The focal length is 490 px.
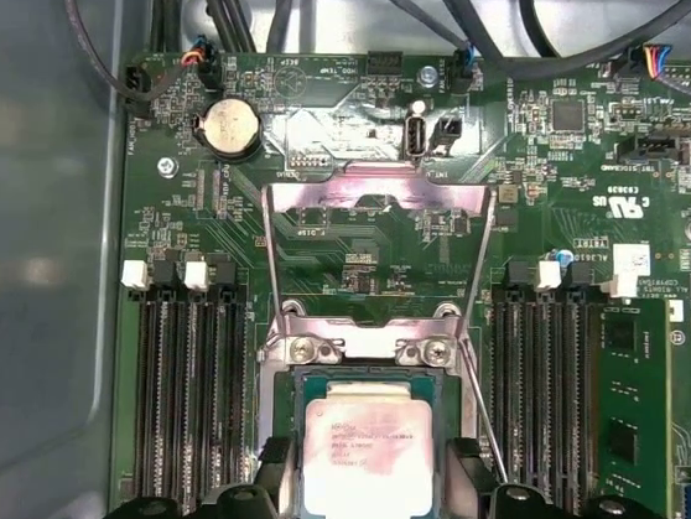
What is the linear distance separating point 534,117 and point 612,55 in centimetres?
3.3

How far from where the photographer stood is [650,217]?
0.177m

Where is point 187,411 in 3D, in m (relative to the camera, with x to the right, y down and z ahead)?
(-0.055, 0.053, 0.171)

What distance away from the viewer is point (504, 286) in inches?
6.53

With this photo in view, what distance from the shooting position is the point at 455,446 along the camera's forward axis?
144 millimetres

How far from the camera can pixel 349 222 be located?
0.177 m

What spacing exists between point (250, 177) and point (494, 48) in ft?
0.306

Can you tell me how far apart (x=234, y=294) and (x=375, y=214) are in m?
0.057

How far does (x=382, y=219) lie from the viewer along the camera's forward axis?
17.8 cm

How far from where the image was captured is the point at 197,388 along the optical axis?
171 mm

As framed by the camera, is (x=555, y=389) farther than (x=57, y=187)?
Yes

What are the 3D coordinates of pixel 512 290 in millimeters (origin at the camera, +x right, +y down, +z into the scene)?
(57, 11, 168)

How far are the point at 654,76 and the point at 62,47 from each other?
188mm

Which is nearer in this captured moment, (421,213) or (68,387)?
(68,387)

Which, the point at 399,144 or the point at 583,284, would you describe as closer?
the point at 583,284

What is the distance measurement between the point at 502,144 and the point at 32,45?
0.150m

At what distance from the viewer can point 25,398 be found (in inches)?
5.10

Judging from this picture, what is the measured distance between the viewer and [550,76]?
0.574 feet

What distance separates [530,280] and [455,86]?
0.073m

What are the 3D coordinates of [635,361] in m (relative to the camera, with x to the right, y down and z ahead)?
(0.089, 0.031, 0.150)

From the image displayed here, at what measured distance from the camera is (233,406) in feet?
0.561
